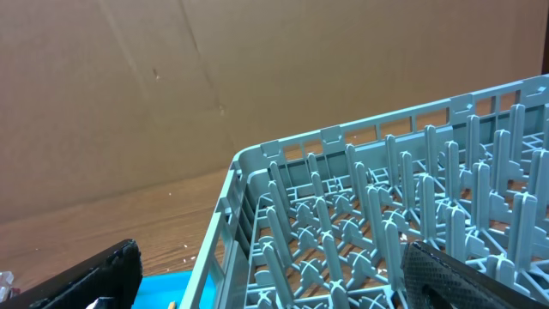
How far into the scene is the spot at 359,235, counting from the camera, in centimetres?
32.7
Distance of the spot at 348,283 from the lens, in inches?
10.9
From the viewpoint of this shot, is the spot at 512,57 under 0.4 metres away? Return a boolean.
False
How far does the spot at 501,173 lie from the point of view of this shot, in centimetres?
32.0
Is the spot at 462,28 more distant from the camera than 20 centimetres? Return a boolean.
True
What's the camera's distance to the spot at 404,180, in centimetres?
34.0
